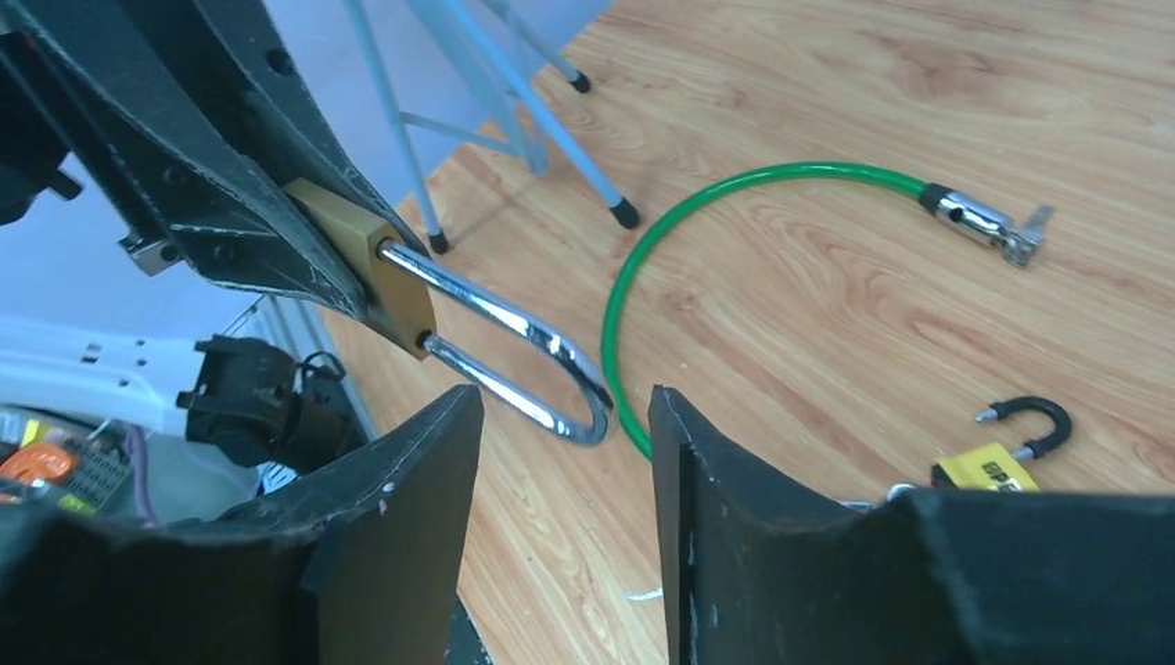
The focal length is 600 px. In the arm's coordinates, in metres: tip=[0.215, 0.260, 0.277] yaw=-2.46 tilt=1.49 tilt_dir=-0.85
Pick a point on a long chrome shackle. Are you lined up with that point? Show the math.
Long chrome shackle: at (517, 363)
Spot straight below the gripper: (764, 591)
Error right in the picture: about -0.178 m
Error up in the picture: about 0.200 m
Picture right, in the arm's axes = (cos(yaw), sin(yaw)) = (cos(-2.46), sin(-2.46)) = (-0.777, -0.630)
Picture up, in the arm's axes = (-sin(yaw), cos(yaw)) = (0.630, -0.777)
Move = error right * picture right + error up * picture up = -0.178 * (-0.777, -0.630) + 0.200 * (0.630, -0.777) = (0.264, -0.043) m
Goal = tip + move = (0.215, 0.260) + (0.264, -0.043) = (0.479, 0.217) m
Length of the move = sqrt(0.264^2 + (-0.043)^2) = 0.267 m
Lined up (within 0.02 m)? 0.267 >= 0.02, so no
